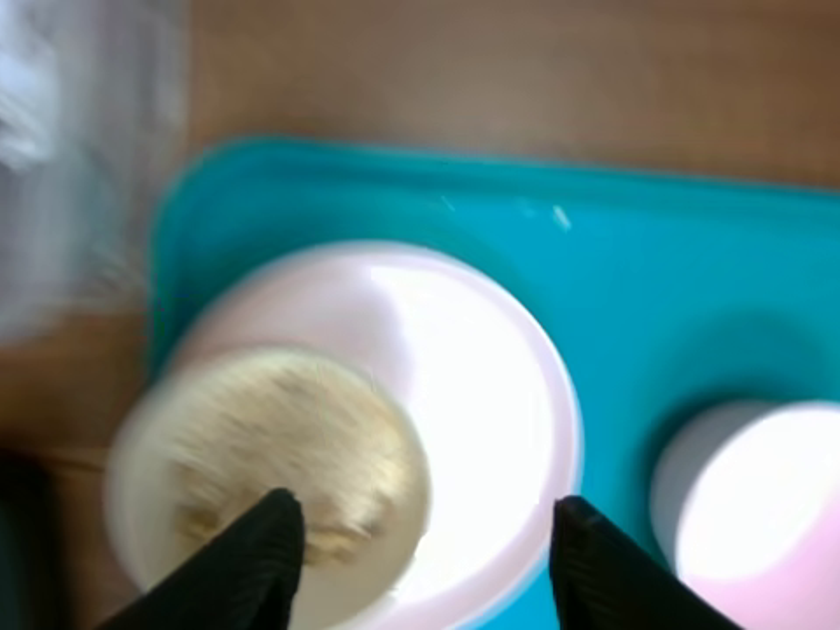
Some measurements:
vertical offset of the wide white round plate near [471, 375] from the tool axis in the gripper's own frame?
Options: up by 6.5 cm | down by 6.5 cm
down by 6.5 cm
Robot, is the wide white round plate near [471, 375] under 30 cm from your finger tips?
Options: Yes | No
Yes
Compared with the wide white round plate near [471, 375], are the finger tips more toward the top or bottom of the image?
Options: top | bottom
bottom
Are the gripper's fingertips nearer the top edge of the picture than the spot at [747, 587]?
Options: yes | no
yes
